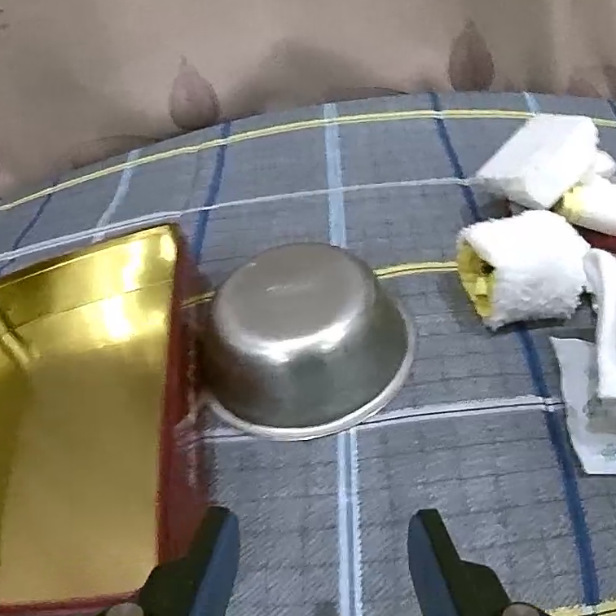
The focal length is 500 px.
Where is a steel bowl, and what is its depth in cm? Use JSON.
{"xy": [305, 343], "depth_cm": 23.6}
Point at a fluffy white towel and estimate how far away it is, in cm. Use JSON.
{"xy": [517, 266], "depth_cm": 24.4}
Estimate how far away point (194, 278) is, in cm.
30.4
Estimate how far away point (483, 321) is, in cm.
27.1
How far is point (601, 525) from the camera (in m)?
0.19
